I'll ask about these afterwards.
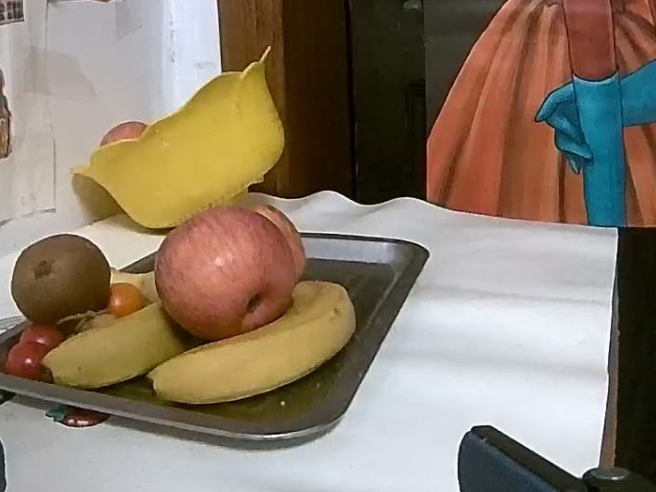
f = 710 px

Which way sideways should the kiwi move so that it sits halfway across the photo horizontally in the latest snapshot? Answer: right
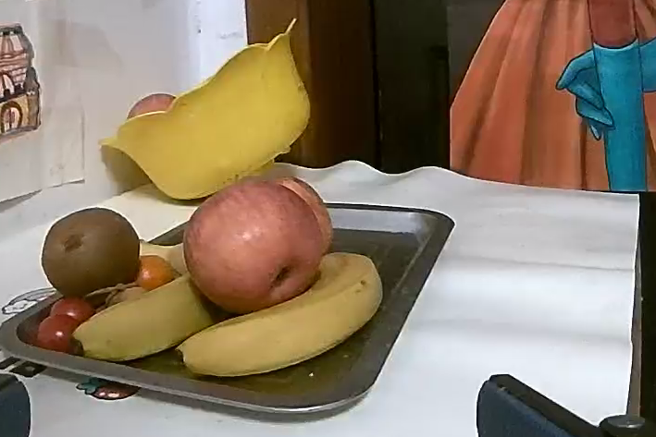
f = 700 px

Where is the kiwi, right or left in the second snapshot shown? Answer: left
